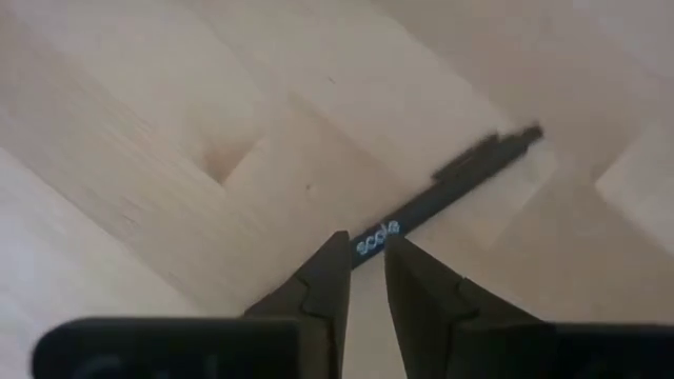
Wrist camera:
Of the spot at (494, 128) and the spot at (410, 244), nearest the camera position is the spot at (410, 244).
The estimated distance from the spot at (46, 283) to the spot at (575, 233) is 22 cm.
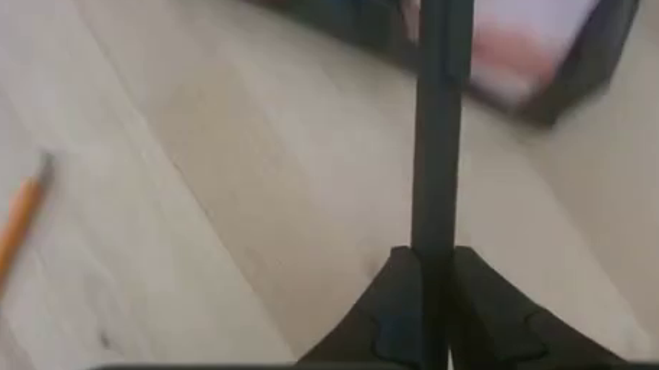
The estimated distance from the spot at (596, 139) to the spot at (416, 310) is 19 cm.
